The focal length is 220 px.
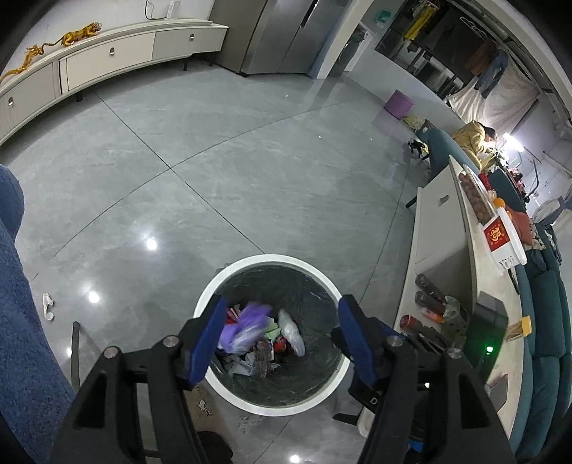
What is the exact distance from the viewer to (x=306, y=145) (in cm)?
103.9

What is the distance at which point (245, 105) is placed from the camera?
1.06 meters

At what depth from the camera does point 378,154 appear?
1.35m

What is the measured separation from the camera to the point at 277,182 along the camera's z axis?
32.48 inches

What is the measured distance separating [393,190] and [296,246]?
2.690 feet

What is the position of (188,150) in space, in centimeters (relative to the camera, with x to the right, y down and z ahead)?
(-36.9, -35.1, 74.9)

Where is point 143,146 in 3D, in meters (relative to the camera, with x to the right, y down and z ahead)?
(-0.551, -0.373, 0.682)

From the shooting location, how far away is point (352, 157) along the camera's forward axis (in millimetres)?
1160

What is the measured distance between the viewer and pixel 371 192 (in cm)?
104.9

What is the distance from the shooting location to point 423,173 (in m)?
1.61

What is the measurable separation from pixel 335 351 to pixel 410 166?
1.76 metres

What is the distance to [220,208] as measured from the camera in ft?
2.22

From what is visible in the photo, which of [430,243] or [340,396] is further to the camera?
[430,243]

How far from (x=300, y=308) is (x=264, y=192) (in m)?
0.47

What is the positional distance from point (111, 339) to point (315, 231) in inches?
28.37

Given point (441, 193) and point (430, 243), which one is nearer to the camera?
point (430, 243)

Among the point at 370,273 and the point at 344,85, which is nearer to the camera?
the point at 370,273

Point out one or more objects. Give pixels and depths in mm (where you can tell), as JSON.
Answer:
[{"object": "crumpled white tissue", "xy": [47, 304]}, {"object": "purple bag", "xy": [246, 324], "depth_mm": 392}, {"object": "blue rug", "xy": [21, 303]}]
